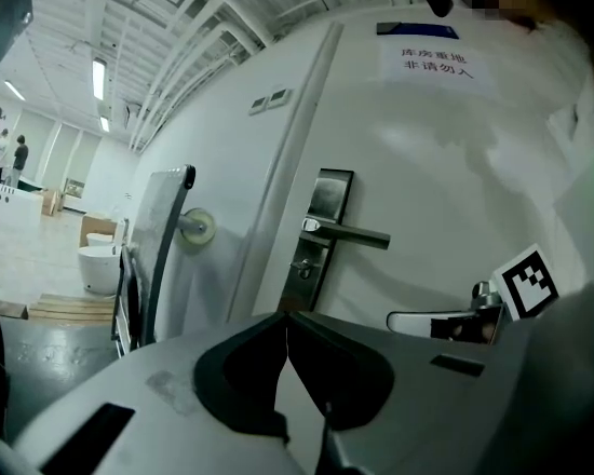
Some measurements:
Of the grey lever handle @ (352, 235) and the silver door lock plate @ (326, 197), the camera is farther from the silver door lock plate.
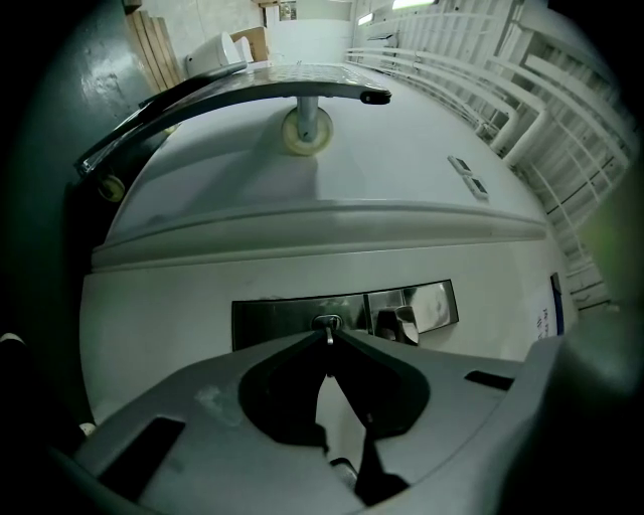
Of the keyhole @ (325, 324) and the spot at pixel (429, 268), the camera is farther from the spot at pixel (429, 268).
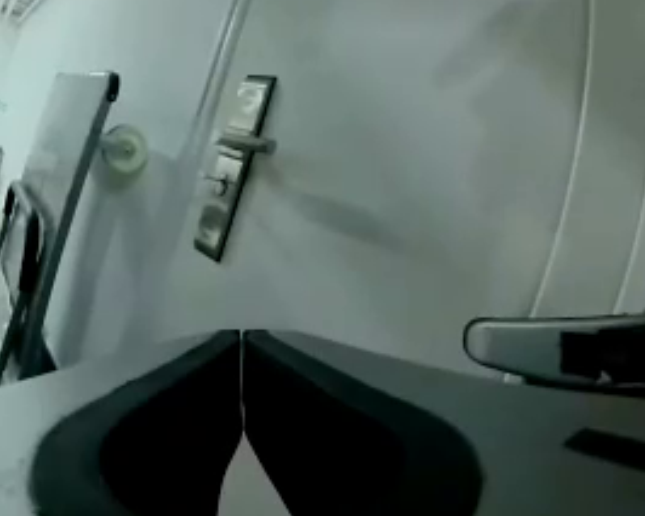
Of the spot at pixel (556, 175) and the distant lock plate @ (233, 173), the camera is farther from the distant lock plate @ (233, 173).
